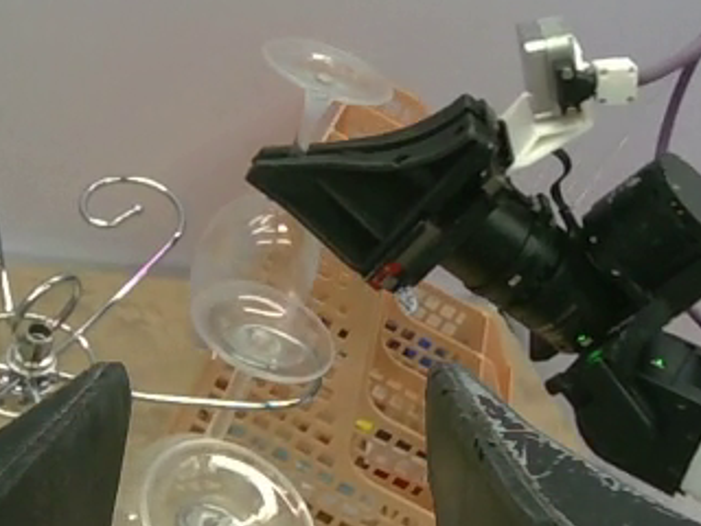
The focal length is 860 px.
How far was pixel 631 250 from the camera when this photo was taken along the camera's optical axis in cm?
42.7

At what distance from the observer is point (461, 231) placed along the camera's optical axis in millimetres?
428

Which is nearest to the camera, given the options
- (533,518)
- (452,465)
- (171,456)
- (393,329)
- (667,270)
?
(533,518)

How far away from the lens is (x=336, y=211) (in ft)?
1.472

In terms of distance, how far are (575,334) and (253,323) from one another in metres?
0.179

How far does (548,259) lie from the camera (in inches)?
17.53

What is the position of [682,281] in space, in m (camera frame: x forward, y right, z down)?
(0.426, 0.164, 0.009)

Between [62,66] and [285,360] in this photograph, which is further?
[62,66]

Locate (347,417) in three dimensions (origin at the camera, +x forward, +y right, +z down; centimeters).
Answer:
(71.3, -0.3, 12.8)

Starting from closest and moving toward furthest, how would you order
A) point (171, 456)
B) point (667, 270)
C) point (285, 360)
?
point (171, 456) → point (285, 360) → point (667, 270)

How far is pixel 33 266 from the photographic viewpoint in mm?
846

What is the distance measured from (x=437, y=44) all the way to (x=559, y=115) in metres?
0.483

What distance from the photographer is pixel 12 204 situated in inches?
32.21

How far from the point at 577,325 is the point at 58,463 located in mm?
387

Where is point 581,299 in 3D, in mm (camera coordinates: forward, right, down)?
(452, 121, 19)

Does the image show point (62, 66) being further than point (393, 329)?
No

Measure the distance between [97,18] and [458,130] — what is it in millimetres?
425

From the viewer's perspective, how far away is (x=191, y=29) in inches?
29.82

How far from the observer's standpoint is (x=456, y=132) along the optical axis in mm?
422

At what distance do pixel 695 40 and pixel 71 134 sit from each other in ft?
2.289

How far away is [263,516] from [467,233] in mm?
180

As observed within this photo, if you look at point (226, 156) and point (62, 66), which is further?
point (226, 156)

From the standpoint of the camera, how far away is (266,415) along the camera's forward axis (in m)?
0.691
